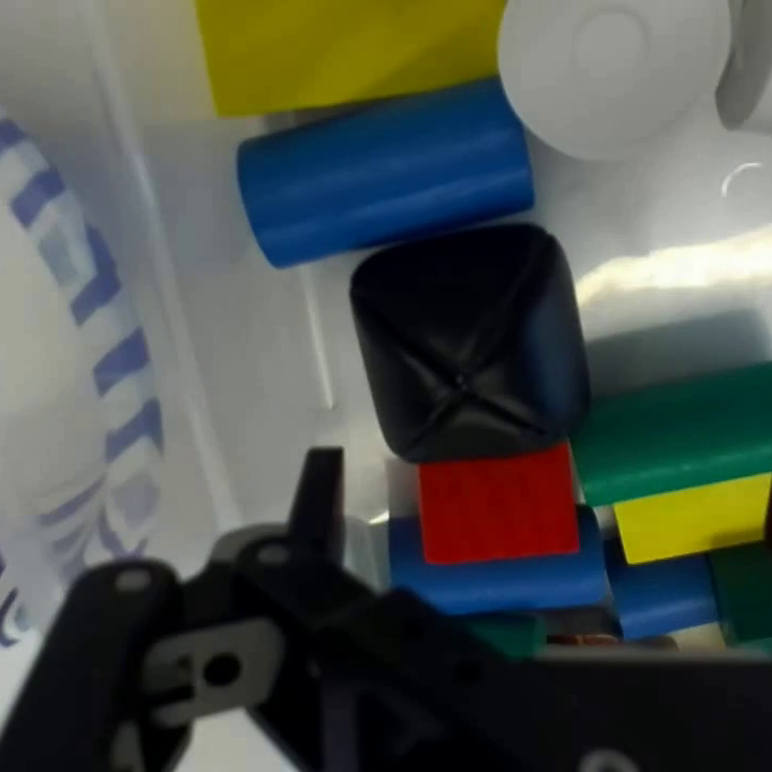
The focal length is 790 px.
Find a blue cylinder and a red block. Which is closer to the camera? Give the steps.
Blue cylinder: pixel (387, 172), depth ≈ 16.3 cm
Red block: pixel (496, 504), depth ≈ 20.7 cm
Depths: 16.3 < 20.7
Closer to the camera: blue cylinder
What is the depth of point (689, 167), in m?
0.192
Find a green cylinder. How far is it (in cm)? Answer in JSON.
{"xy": [701, 428], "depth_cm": 20.4}
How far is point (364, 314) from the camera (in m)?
0.174
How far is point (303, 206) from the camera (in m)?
0.164
